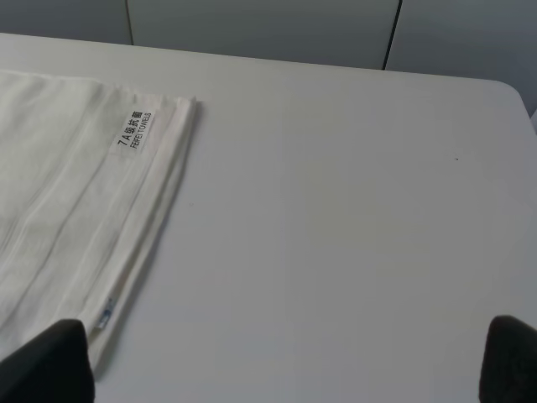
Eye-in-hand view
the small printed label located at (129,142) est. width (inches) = 1.2
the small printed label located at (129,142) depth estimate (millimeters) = 533
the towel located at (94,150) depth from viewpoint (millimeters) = 520
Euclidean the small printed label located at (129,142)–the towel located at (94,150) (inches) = 1.4
